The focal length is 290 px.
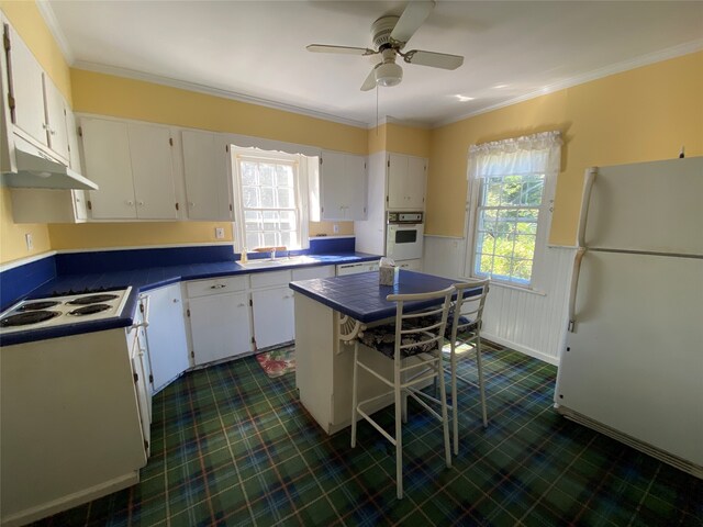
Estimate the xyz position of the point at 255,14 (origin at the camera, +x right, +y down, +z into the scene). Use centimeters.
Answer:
(-57, -148, 172)

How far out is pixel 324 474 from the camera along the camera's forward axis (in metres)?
1.62

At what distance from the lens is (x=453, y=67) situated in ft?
5.98

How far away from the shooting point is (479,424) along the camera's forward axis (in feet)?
6.63

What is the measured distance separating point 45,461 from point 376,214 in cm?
334

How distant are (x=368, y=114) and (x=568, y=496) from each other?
3726mm

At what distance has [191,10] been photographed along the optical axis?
1681mm

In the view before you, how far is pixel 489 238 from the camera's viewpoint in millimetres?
3326

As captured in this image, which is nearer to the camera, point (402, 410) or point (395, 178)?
point (402, 410)

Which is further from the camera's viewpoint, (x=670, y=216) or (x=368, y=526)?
(x=670, y=216)

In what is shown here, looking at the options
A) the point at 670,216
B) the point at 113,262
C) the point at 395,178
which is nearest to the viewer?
the point at 670,216

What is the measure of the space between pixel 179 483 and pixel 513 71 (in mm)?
3704

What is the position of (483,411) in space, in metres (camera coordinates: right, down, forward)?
(0.89, 1.00, 1.94)

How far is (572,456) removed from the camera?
1760 mm

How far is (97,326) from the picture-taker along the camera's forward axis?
1362 millimetres

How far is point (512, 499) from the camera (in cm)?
149

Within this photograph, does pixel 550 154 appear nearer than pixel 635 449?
No

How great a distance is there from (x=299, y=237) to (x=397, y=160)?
5.16 feet

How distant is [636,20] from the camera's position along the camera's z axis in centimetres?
176

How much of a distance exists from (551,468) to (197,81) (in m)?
3.94

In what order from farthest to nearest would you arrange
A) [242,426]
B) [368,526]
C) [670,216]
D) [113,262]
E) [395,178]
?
[395,178] → [113,262] → [242,426] → [670,216] → [368,526]

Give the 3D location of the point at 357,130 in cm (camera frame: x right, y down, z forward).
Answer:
(8, -174, 376)

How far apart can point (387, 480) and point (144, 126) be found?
3209mm
